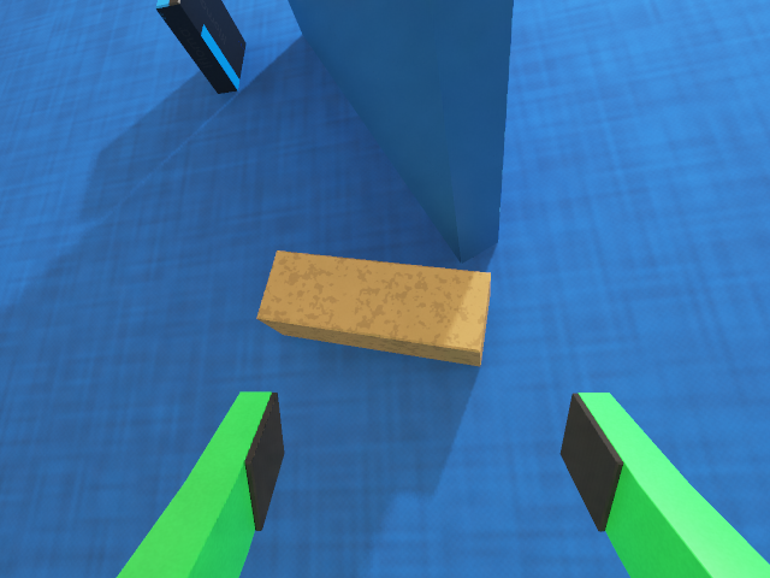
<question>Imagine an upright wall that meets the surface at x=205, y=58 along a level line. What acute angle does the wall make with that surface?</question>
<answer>0°</answer>
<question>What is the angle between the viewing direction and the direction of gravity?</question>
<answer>24°</answer>
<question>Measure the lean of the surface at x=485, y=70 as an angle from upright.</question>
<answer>0°</answer>
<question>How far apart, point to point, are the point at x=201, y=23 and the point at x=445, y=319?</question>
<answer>8.6in</answer>
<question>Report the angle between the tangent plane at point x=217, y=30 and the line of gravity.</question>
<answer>0°</answer>
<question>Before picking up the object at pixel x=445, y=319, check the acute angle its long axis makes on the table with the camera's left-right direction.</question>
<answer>12°</answer>
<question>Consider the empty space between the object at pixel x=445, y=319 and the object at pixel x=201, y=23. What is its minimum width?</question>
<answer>5.6in</answer>
